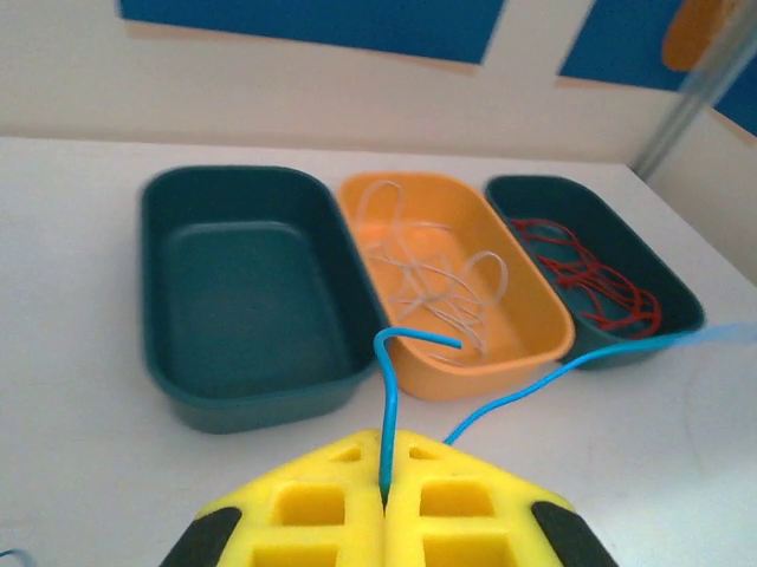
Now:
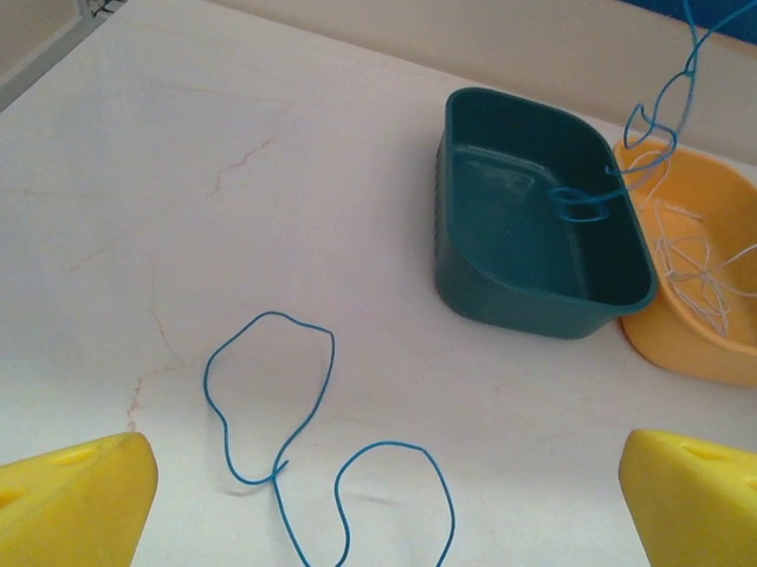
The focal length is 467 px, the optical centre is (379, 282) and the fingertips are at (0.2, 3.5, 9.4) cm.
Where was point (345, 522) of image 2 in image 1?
out of view
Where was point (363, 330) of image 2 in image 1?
[84, 504]
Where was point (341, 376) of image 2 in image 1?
out of view
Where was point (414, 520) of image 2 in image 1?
out of view
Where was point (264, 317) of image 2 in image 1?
out of view
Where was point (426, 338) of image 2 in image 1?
[168, 479]
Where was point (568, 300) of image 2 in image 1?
[296, 394]
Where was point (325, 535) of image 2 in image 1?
out of view
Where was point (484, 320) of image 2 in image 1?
[232, 431]
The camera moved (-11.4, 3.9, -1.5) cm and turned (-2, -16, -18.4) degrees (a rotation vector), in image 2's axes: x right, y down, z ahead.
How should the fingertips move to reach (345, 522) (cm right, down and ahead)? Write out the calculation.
Match in image 1: out of view, so can't triangulate
Depth by eye ≈ 25.6 cm
Right of the camera ≈ -1.8 cm
Down from the camera ≈ 13.3 cm
From the fingertips = (right, down, depth) - fingertips = (-1.8, 13.3, 25.6) - (0.2, 3.5, 9.4) = (-2.0, 9.8, 16.2) cm
Would the fingertips close on that exact spot? no
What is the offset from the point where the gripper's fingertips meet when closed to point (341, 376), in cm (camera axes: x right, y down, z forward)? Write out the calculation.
Match in image 1: out of view, so can't triangulate
Depth by eye ≈ 30.7 cm
Right of the camera = (x - centre x) × depth / focal length = (341 - 379) × 30.7 / 467 = -2.5 cm
Down from the camera = (y - centre y) × depth / focal length = (376 - 282) × 30.7 / 467 = 6.2 cm
From the fingertips = (right, down, depth) - fingertips = (-2.5, 6.2, 30.7) - (0.2, 3.5, 9.4) = (-2.7, 2.7, 21.3) cm
Would the fingertips close on that exact spot? no
